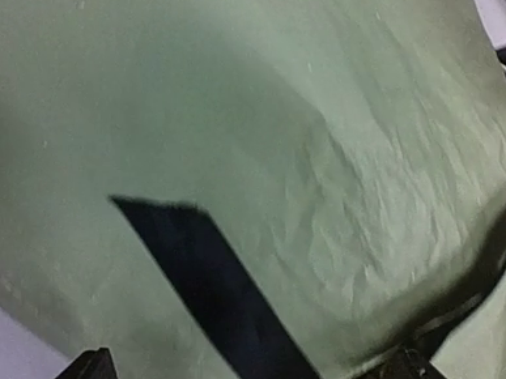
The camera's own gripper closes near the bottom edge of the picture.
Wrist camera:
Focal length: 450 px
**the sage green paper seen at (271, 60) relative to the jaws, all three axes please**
5 mm right, 50 mm up and 84 mm forward in the hand's frame.

